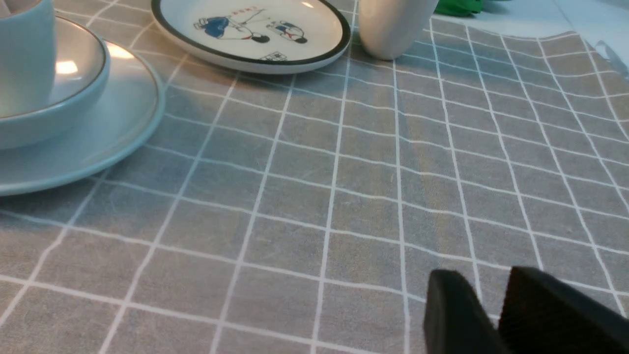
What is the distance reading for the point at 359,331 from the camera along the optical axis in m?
0.240

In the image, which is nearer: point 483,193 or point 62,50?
point 62,50

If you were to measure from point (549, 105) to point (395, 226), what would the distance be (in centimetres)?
28.2

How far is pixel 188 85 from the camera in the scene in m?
0.369

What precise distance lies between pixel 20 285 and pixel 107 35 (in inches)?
10.15

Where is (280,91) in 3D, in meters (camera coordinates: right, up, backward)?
(-0.037, 0.083, -0.391)

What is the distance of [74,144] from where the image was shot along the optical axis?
0.875 ft

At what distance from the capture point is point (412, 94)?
435mm

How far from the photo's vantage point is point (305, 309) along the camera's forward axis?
24.3 centimetres

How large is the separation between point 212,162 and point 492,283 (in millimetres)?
202

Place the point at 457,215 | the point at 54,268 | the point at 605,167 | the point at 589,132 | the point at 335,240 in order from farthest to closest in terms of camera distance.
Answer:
the point at 589,132
the point at 605,167
the point at 457,215
the point at 335,240
the point at 54,268

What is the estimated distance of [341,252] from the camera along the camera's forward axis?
10.86 inches

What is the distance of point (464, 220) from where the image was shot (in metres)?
0.321

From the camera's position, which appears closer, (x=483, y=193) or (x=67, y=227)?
(x=67, y=227)

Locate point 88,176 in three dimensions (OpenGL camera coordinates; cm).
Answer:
(-14.6, 0.6, -27.8)

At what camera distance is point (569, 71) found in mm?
538

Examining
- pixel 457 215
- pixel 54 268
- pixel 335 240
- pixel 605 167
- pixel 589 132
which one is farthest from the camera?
pixel 589 132

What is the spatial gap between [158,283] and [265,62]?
0.219m

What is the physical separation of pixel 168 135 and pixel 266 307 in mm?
153

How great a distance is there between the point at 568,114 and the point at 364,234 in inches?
12.32

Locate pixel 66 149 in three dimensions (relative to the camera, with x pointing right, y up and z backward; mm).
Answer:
(-150, 21, -263)

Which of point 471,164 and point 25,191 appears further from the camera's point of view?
point 471,164

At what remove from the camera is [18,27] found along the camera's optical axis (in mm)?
235
